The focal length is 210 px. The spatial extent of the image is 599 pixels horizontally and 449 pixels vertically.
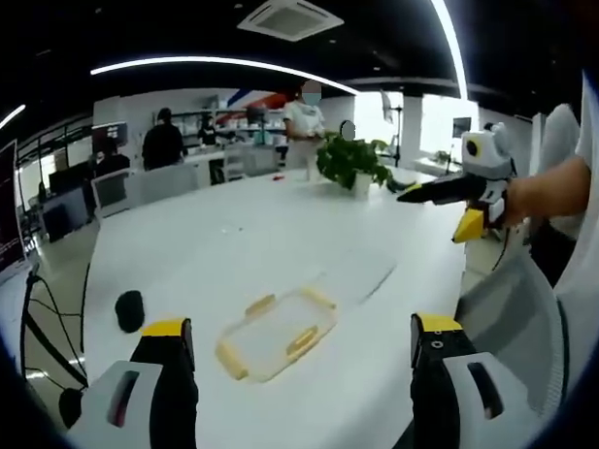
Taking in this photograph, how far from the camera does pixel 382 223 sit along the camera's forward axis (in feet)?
2.16

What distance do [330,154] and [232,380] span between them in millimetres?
866

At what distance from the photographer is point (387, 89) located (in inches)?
177.65

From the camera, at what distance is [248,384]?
0.657 feet

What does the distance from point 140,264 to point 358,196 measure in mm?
857

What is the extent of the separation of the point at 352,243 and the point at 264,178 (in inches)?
32.88

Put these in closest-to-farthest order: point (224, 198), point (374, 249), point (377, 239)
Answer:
point (374, 249)
point (377, 239)
point (224, 198)

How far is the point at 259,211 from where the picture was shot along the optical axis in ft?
2.39

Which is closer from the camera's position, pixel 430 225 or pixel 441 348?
pixel 441 348

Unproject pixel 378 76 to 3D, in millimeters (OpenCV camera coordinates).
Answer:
(2055, -3910, 4091)

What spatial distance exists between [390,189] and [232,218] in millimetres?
803

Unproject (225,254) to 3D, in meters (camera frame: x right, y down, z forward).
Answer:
(-0.181, 0.074, 0.479)

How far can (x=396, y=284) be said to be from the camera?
0.38 meters

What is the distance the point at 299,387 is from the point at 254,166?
287.4 cm

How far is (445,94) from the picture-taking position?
3.51 metres

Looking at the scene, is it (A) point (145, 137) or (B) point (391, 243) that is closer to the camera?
(B) point (391, 243)

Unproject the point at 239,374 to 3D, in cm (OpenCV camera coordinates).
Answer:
(-8.0, 19.7, 20.9)

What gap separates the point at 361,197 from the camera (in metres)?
0.89

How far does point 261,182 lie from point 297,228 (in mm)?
617

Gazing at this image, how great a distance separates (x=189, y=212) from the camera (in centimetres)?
72.5

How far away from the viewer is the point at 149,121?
10.950ft

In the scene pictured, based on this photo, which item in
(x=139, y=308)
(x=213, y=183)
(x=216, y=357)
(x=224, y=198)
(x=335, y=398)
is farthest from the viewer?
(x=213, y=183)
